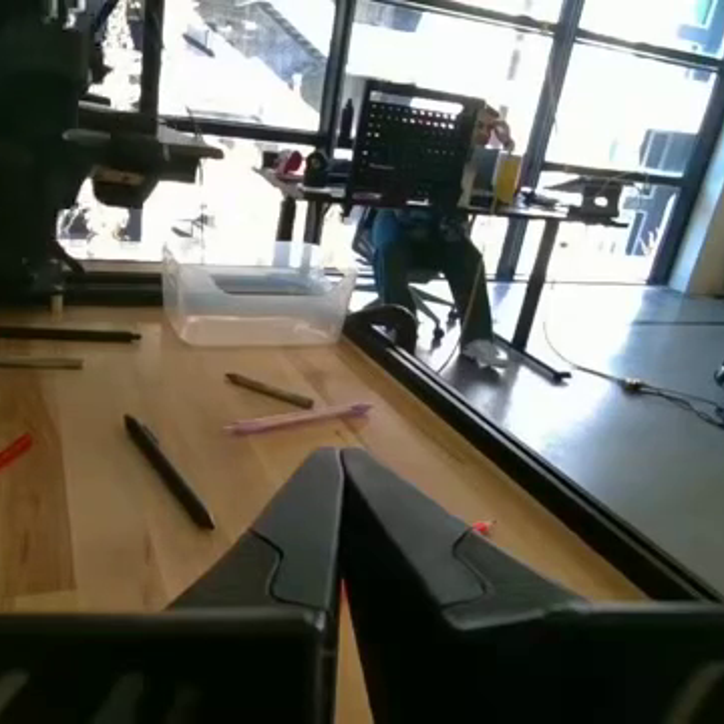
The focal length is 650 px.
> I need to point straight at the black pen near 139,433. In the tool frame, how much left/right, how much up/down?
11.6 centimeters to the left and 16.0 centimeters down
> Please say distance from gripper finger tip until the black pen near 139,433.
38.6 centimeters
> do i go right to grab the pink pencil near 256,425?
No
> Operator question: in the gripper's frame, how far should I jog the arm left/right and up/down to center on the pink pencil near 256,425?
3.2 centimeters to the left and 17.2 centimeters down
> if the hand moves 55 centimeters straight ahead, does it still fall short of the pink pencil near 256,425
No
